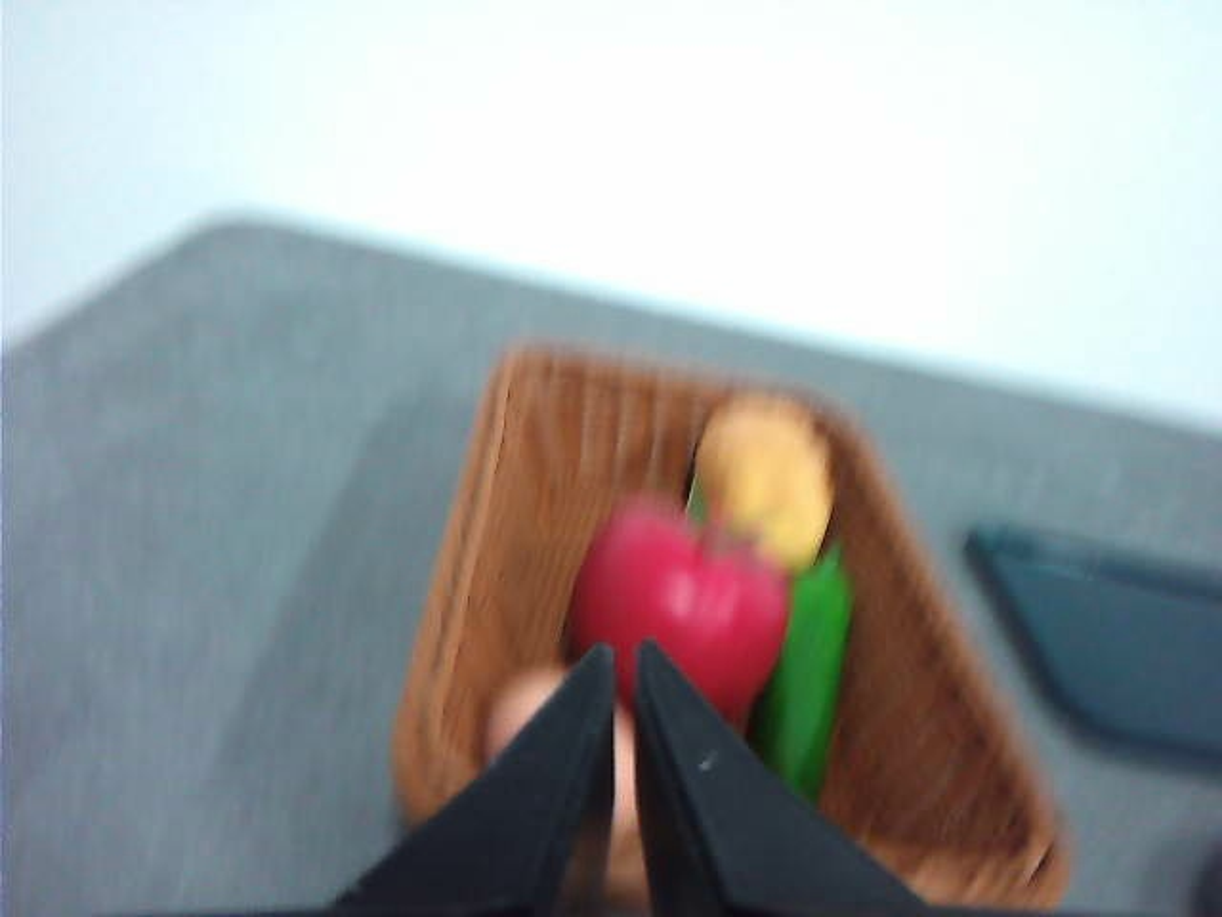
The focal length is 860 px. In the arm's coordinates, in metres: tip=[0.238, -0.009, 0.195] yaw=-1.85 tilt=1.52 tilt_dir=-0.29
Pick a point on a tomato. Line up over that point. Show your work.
Tomato: pixel (678, 597)
Going straight down, the gripper lands: below the image
Error right in the image ≈ 0.034 m
Error up in the image ≈ 0.148 m
Image right, in the arm's axes = (cos(yaw), sin(yaw)) = (cos(-1.85), sin(-1.85)) = (-0.276, -0.961)
Image up, in the arm's axes = (-sin(yaw), cos(yaw)) = (0.961, -0.276)
Move = error right × image right + error up × image up = 0.034 × (-0.276, -0.961) + 0.148 × (0.961, -0.276) = (0.133, -0.074) m
Goal = tip + move = (0.238, -0.009) + (0.133, -0.074) = (0.371, -0.083) m
Distance to move = √(0.133² + (-0.074)²) = 0.152 m
Lined up before moving (within 0.02 m)? 0.152 ≥ 0.02, so no
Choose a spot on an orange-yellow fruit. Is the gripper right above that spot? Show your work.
Orange-yellow fruit: pixel (764, 474)
Going straight down, the gripper lands: below the image
Error right in the image ≈ 0.083 m
Error up in the image ≈ 0.271 m
Image right, in the arm's axes = (cos(yaw), sin(yaw)) = (cos(-1.85), sin(-1.85)) = (-0.276, -0.961)
Image up, in the arm's axes = (-sin(yaw), cos(yaw)) = (0.961, -0.276)
Move = error right × image right + error up × image up = 0.083 × (-0.276, -0.961) + 0.271 × (0.961, -0.276) = (0.238, -0.155) m
Goal = tip + move = (0.238, -0.009) + (0.238, -0.155) = (0.476, -0.164) m
Distance to move = √(0.238² + (-0.155)²) = 0.284 m
Lined up (within 0.02 m)? 0.284 ≥ 0.02, so no
